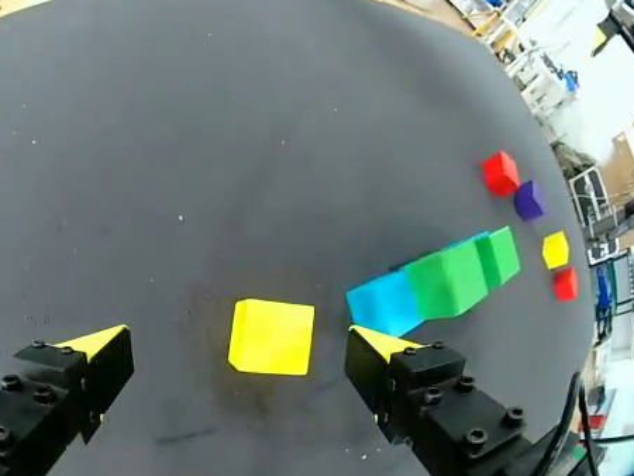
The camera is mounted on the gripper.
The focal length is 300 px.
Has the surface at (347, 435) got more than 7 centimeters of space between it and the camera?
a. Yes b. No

a. Yes

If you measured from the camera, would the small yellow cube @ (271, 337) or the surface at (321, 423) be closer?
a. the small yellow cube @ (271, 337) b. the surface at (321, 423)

a. the small yellow cube @ (271, 337)

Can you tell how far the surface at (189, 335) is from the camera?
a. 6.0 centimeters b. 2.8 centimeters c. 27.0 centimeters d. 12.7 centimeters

d. 12.7 centimeters

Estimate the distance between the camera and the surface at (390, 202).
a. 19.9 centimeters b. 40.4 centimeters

a. 19.9 centimeters

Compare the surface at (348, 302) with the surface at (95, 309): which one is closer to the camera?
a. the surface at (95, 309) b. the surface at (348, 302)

a. the surface at (95, 309)

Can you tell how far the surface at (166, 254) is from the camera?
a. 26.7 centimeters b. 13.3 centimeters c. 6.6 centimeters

b. 13.3 centimeters

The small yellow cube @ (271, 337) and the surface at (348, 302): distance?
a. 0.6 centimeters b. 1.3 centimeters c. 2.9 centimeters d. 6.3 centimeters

d. 6.3 centimeters

